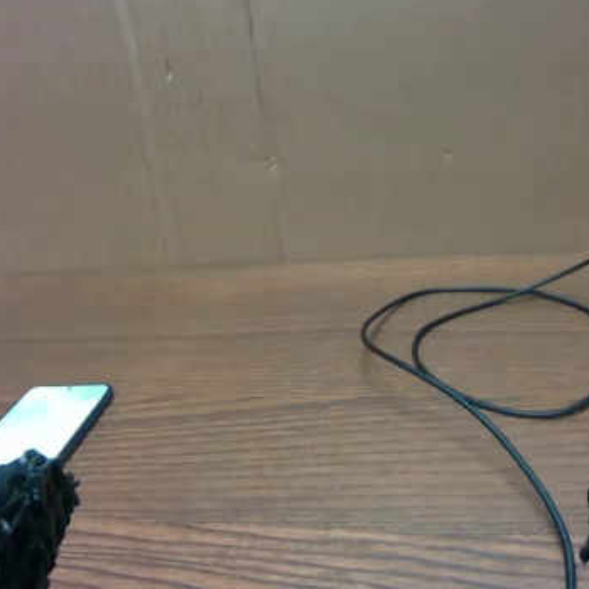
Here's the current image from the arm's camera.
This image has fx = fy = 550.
from the fingertips, is the phone at 46,426 under 30 inches away
(A) No (B) Yes
B
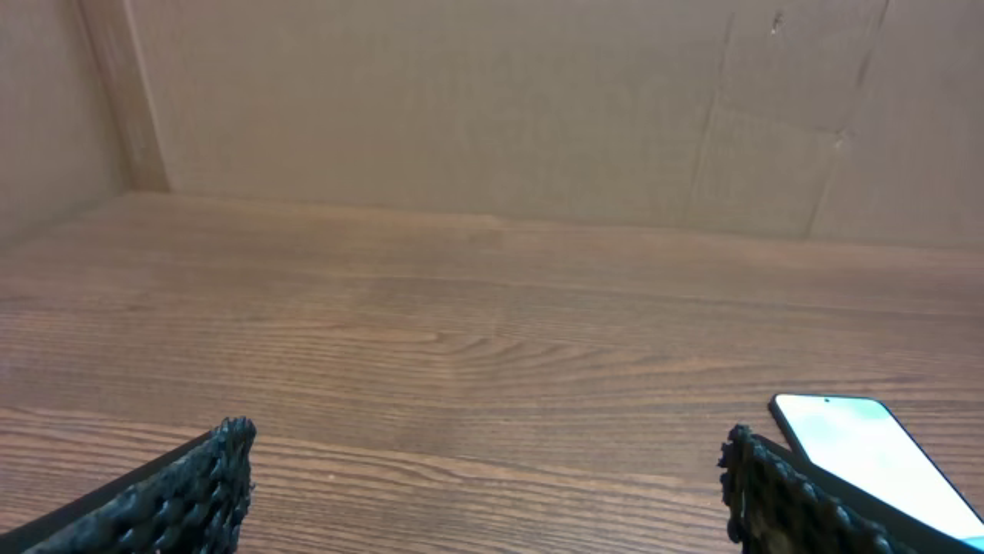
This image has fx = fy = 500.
from the fingertips, is the phone at 841,430 under 30 inches away
(A) Yes (B) No
A
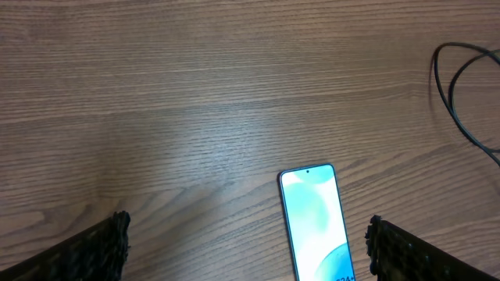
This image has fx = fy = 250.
from the fingertips, is the phone at 322,260 under 4 inches away
(A) No (B) Yes
A
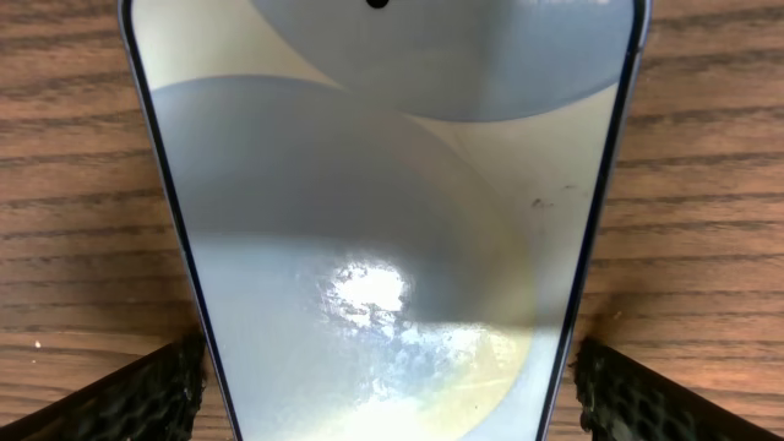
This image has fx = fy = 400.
from the fingertips, is the phone at 385,134 under 0.9 inches away
(A) No (B) Yes
A
